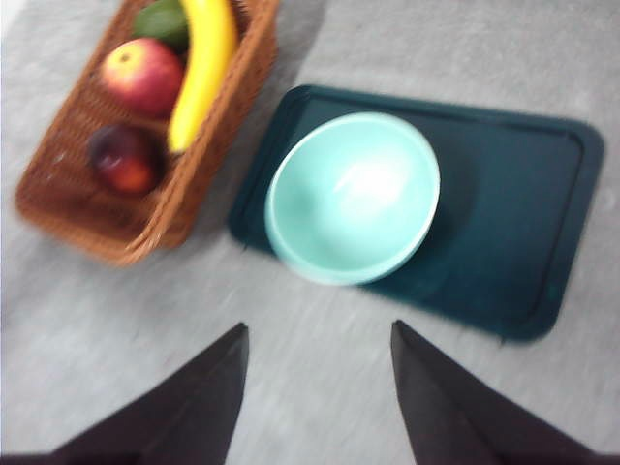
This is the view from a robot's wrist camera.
Which answer, left or right, is the true side of the gripper where the yellow banana sits in the camera view?
1) right
2) left
2
Compared with panning left, does panning the camera right carry less or more chance of the dark rectangular tray at (523, 194) blocking the middle of the view?
1) more
2) less
1
Is the part of the dark rectangular tray at (523, 194) lost if only the left half of the frame is kept?
1) yes
2) no
1
